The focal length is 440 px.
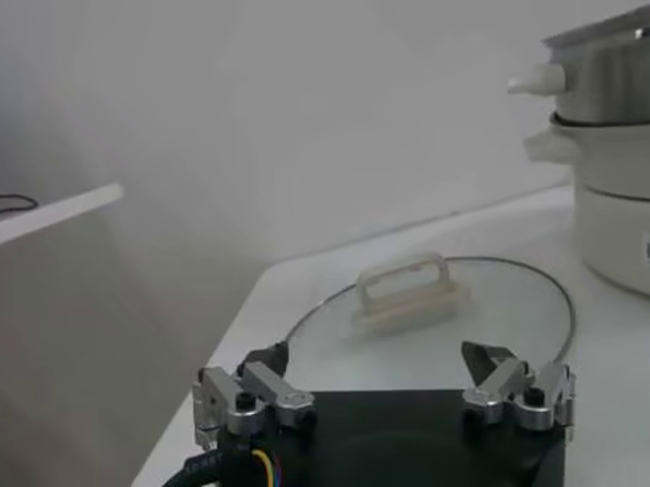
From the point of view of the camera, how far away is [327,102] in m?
0.66

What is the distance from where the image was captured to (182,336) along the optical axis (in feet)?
2.77

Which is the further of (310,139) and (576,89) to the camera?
(310,139)

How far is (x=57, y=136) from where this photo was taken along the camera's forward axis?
2.406 feet

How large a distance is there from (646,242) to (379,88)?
1.437ft

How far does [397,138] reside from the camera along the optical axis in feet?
2.19

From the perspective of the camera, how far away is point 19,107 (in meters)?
0.72

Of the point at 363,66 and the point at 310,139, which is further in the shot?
the point at 310,139

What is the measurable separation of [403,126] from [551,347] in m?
0.42

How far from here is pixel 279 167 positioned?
70.6 cm

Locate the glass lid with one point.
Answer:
[509,311]

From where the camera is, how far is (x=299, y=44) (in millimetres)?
638

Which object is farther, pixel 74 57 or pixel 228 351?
pixel 74 57

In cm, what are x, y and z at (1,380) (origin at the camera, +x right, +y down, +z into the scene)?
(-66.9, 28.4, 93.8)

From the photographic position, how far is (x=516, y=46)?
60.0 cm

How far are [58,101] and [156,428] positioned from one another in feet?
2.16

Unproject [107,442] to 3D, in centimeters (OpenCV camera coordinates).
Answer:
(-47.2, 43.3, 96.8)

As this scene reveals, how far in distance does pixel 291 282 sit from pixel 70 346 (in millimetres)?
528
